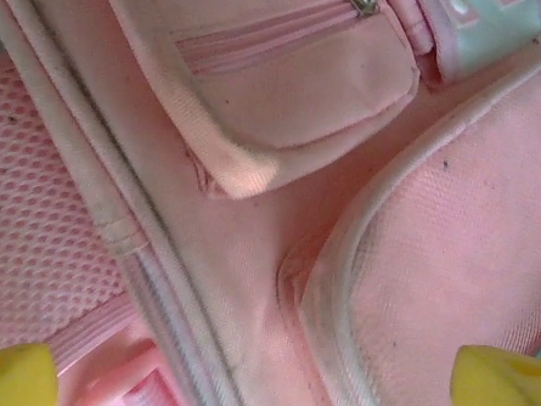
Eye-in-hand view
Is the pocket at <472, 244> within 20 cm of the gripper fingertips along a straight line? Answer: Yes.
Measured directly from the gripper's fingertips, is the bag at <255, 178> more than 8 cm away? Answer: No.
